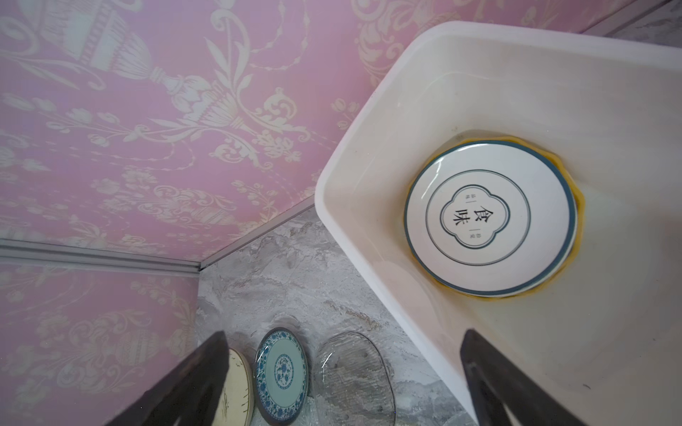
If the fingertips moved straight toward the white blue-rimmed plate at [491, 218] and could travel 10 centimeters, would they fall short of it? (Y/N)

Y

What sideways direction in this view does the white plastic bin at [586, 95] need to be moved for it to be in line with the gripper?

left

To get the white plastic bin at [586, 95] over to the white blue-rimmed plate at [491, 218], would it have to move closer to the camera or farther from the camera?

farther

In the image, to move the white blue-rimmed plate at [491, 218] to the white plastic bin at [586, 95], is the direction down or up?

up

